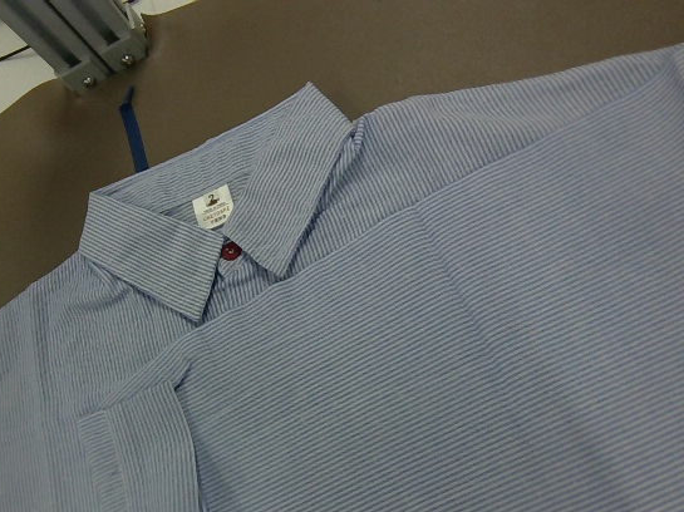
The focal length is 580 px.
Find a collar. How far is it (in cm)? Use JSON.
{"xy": [275, 160], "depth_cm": 35.0}
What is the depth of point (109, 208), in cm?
38.4
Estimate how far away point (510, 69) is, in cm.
32.7
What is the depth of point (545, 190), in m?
0.297
